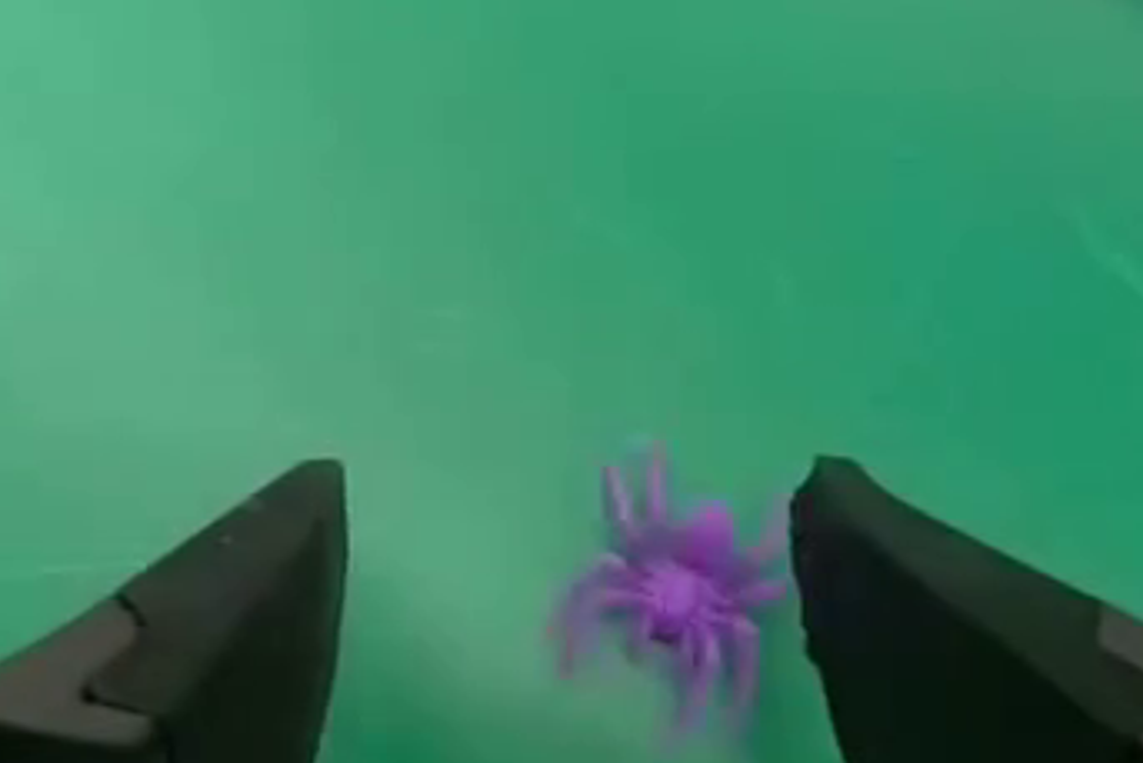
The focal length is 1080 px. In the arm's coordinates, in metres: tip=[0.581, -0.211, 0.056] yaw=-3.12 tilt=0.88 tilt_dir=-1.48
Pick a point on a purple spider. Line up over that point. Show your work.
Purple spider: at (674, 591)
Where the gripper would land: (577, 561)
Gap right in the image ≈ 0.011 m
Gap up in the image ≈ -0.003 m
Image right, in the arm's axes = (cos(yaw), sin(yaw)) = (cos(-3.12), sin(-3.12)) = (-1.000, -0.022)
Image up, in the arm's axes = (-sin(yaw), cos(yaw)) = (0.022, -1.000)
Move = gap right × image right + gap up × image up = 0.011 × (-1.000, -0.022) + (-0.003) × (0.022, -1.000) = (-0.011, 0.003) m
Target = tip + move = (0.581, -0.211) + (-0.011, 0.003) = (0.570, -0.208) m
Length of the move = √((-0.011)² + 0.003²) = 0.011 m
Lined up before moving (within 0.02 m)? 0.011 < 0.02, so yes
